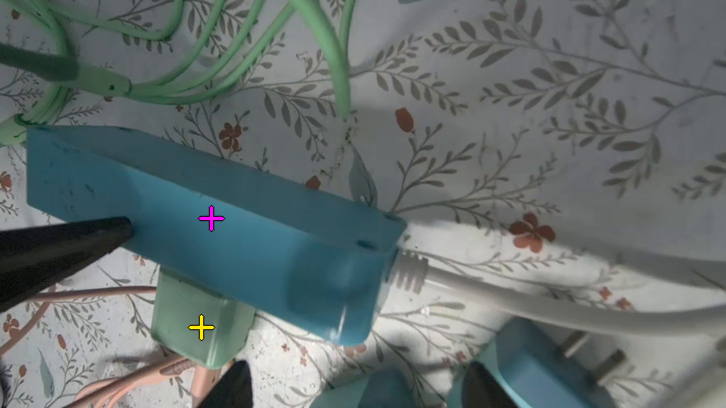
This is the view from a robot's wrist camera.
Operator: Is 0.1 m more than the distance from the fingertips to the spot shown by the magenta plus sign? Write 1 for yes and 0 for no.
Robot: 1
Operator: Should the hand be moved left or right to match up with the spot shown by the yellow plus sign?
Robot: left
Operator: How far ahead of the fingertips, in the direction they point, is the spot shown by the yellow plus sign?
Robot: roughly 0.045 m
